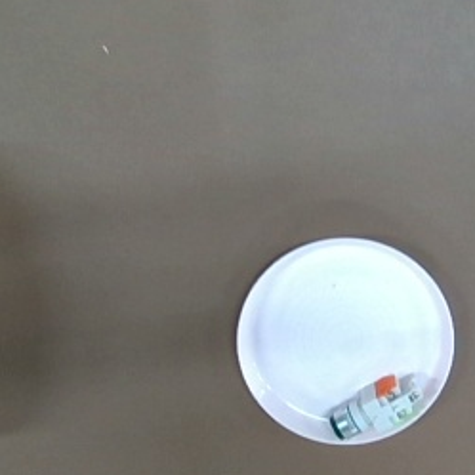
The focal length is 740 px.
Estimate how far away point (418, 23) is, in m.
0.573
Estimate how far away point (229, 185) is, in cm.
61.1
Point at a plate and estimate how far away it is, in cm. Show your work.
Location: (344, 313)
Edge pixels: (237, 341), (453, 341)
Size in the image = 453 - 237 = 216 px
Real size ≈ 18.4 cm
Depth = focal length · real size / size in the image = 740 · 18.4 / 216 = 63.0 cm
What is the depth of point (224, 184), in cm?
61.1
